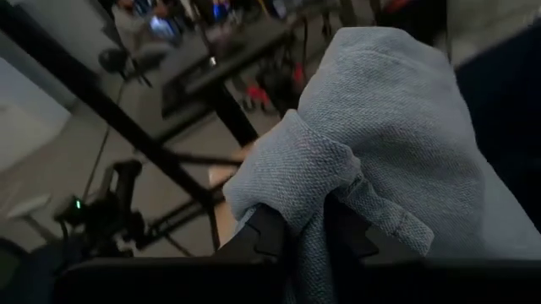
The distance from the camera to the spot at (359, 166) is 9.8 cm.
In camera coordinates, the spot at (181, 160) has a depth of 76.8 cm.
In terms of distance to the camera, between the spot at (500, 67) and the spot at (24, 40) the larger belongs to the spot at (24, 40).
